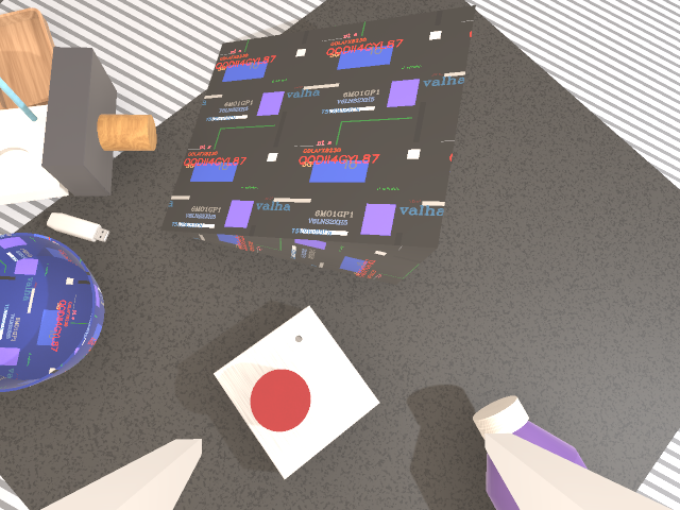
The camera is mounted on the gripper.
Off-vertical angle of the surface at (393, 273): 0°
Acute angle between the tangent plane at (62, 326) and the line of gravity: 90°
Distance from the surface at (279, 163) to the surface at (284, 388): 0.139 m
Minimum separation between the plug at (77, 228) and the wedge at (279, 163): 0.032 m
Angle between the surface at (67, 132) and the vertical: 90°
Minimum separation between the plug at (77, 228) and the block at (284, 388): 0.116 m
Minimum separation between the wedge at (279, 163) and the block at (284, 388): 0.031 m
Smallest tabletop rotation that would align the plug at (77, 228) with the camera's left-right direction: 16°
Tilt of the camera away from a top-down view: 16°
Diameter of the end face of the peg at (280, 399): 0.034 m
